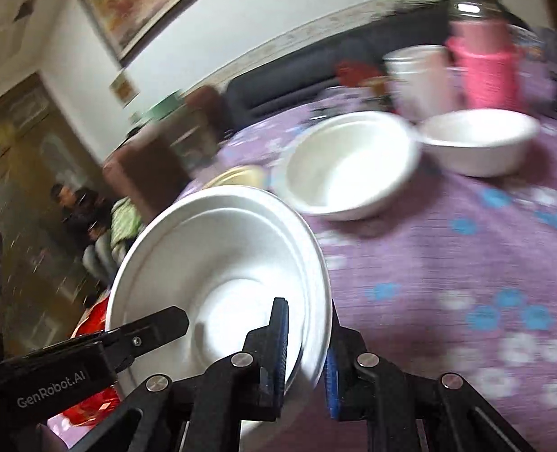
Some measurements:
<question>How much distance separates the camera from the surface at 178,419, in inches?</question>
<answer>2.5</answer>
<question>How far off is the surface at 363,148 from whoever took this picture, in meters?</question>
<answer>0.313</answer>
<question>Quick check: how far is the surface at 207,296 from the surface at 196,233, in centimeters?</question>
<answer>4.2</answer>
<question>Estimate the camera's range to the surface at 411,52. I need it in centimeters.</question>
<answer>31.4</answer>
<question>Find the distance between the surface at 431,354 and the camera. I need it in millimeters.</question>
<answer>146</answer>
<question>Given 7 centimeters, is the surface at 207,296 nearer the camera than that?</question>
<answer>No.</answer>
